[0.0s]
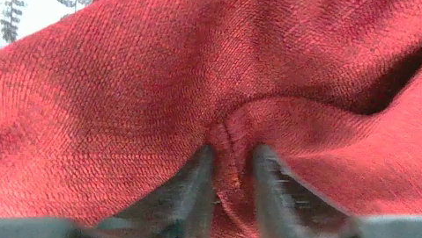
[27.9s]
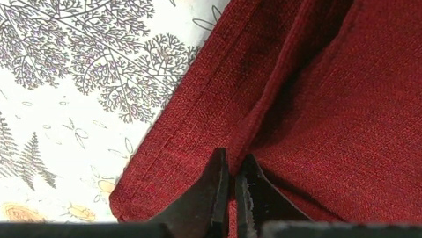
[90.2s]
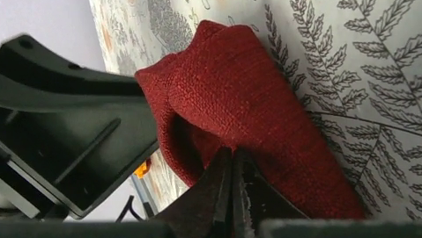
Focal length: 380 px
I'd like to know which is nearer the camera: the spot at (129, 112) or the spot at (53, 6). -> the spot at (129, 112)
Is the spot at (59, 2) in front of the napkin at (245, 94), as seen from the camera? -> no
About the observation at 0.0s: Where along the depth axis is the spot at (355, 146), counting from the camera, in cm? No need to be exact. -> 13 cm
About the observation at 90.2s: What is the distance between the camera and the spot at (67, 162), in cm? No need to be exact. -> 20 cm
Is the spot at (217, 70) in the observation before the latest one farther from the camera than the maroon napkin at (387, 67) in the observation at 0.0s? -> yes
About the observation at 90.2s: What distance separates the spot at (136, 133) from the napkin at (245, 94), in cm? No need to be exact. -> 9 cm
